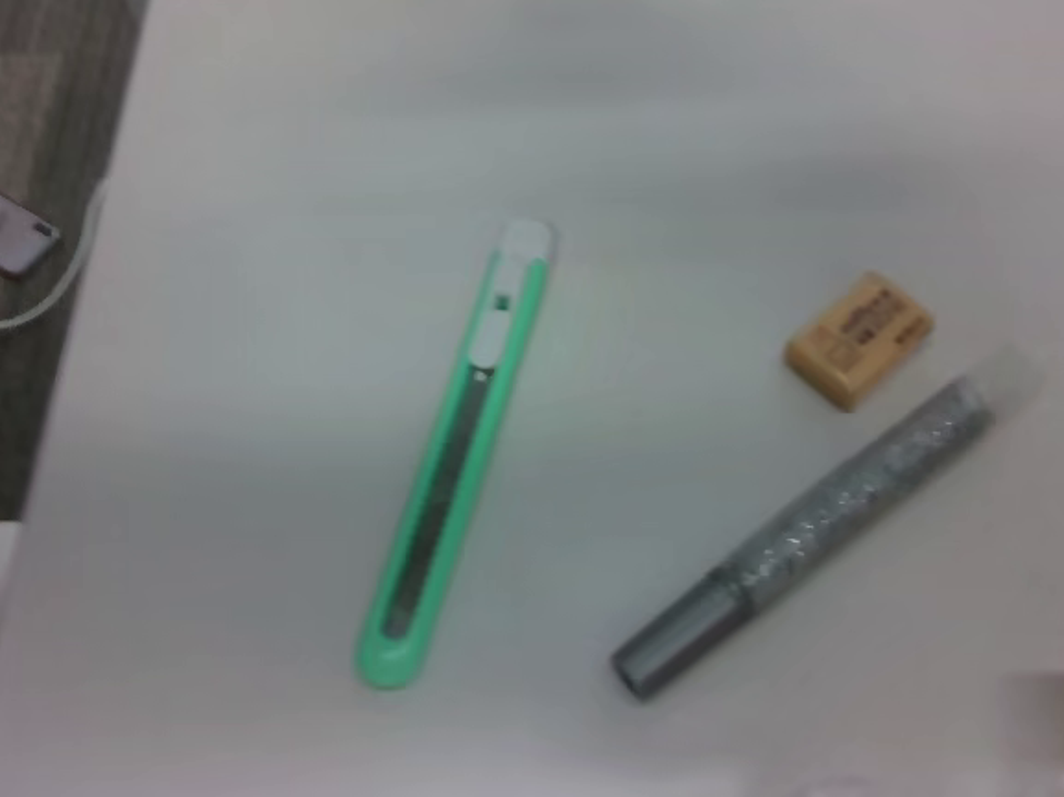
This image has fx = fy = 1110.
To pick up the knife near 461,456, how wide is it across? Approx. 16 millimetres
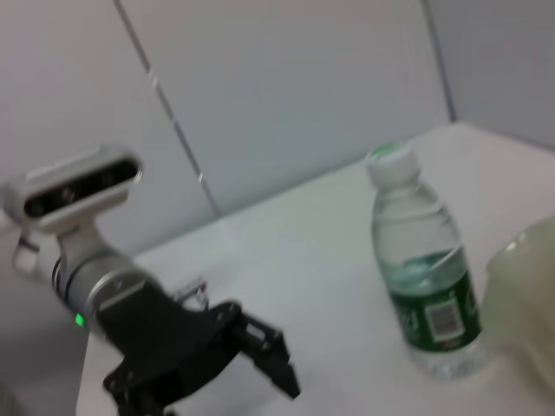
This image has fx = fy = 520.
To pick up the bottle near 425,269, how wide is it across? Approx. 56 millimetres
